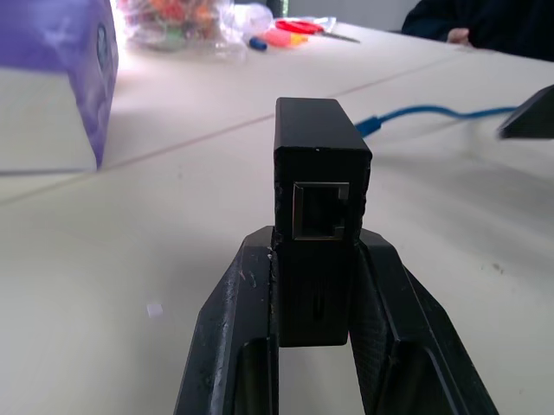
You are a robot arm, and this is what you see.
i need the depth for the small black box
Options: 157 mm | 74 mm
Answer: 74 mm
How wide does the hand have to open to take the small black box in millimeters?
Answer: 19 mm
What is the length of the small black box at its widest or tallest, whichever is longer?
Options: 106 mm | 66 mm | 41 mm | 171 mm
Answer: 66 mm
